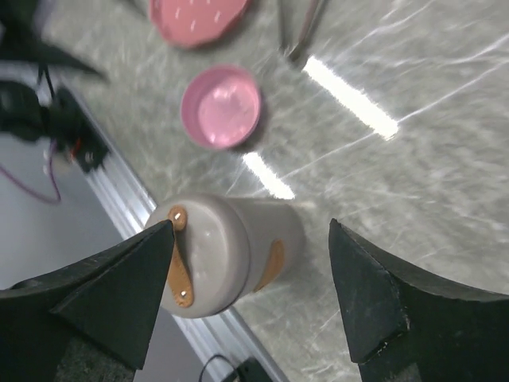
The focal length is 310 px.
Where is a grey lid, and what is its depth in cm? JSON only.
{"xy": [212, 242], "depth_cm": 24.8}
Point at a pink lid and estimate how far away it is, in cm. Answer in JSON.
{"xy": [221, 101], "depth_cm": 43.3}
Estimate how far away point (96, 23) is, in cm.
58.3
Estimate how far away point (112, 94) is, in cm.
55.6
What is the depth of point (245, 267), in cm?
25.1
